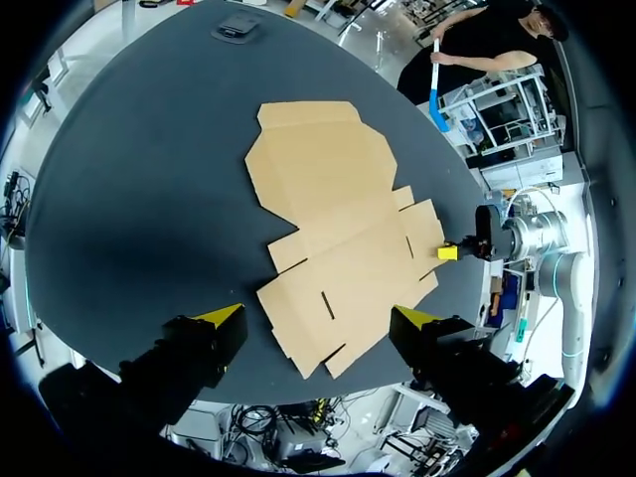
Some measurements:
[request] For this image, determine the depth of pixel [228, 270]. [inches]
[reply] Approx. 8.3 in.
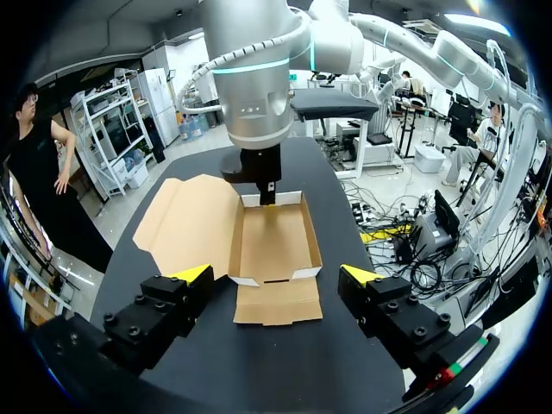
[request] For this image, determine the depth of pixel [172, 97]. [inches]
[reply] Approx. 132.7 in.
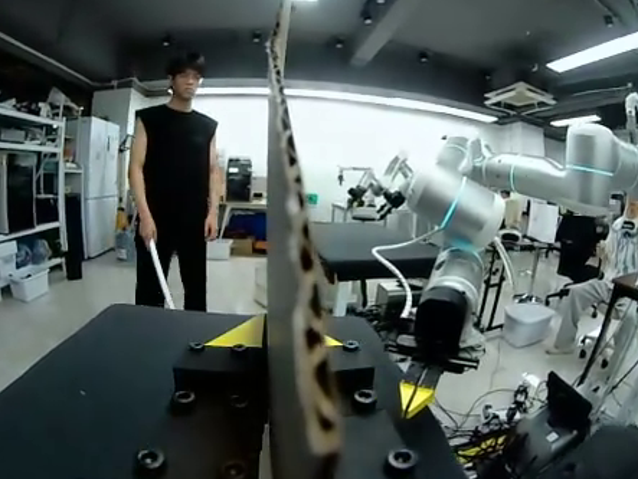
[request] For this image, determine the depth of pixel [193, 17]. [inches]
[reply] Approx. 117.5 in.
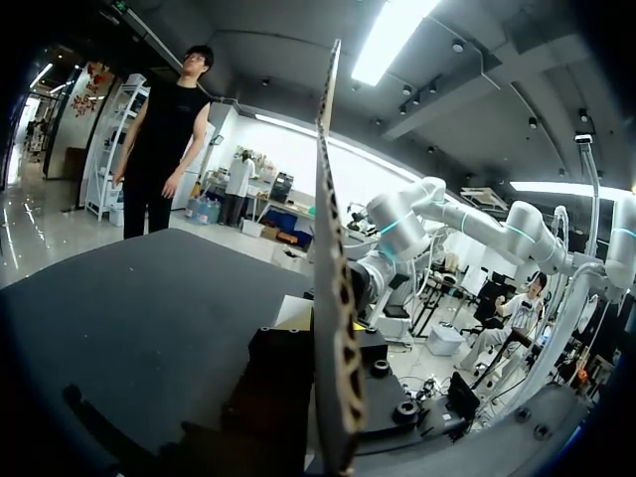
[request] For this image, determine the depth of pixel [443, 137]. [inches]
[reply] Approx. 137.0 in.
